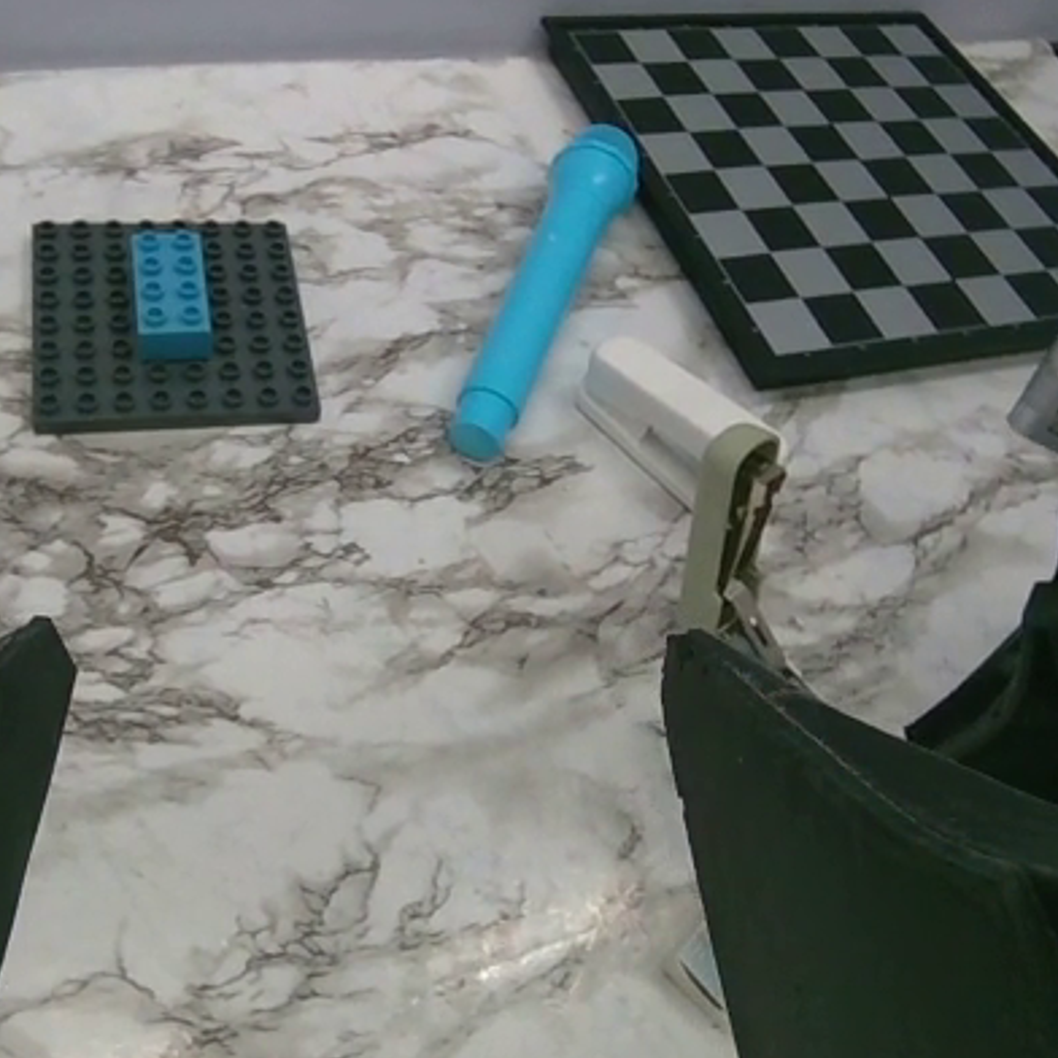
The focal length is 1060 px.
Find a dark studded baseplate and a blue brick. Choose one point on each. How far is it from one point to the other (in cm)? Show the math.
Dark studded baseplate: pixel (93, 387), depth ≈ 47.4 cm
Blue brick: pixel (171, 300), depth ≈ 48.2 cm
Gap across the image ≈ 5.2 cm
Depth gap = 48.2 − 47.4 = 0.8 cm
Total distance = √(gap across the image² + depth gap²) = √(5.2² + 0.8²) = 5.3 cm
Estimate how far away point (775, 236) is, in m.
0.600
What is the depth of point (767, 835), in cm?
10.7
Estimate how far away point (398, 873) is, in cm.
38.6
